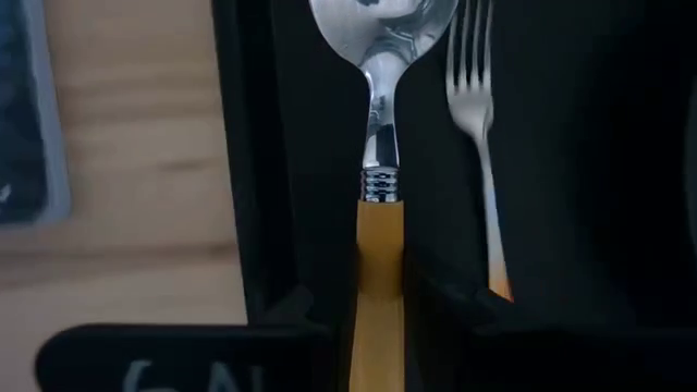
spoon pixel = 379,163
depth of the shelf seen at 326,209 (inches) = Not found.
